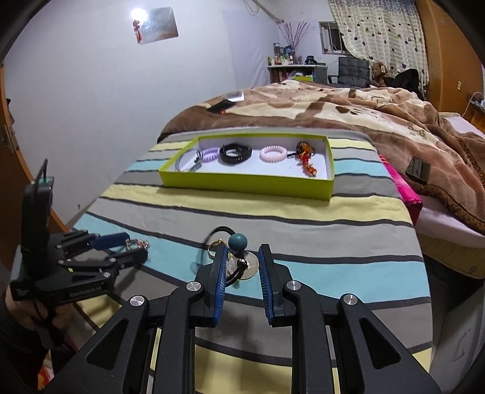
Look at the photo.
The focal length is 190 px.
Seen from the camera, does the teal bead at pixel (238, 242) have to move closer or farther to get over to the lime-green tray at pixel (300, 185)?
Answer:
Farther.
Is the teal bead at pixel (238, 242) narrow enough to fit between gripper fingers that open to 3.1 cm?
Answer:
Yep.
